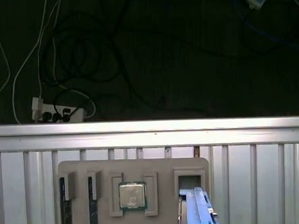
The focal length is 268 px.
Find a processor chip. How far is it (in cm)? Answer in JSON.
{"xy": [133, 195], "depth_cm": 35.2}
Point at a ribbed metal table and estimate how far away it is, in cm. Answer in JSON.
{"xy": [292, 205], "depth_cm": 37.7}
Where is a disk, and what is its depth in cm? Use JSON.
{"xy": [199, 214], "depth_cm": 17.4}
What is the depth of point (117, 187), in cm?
35.4
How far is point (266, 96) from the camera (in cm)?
120.4
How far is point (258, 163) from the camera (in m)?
0.375
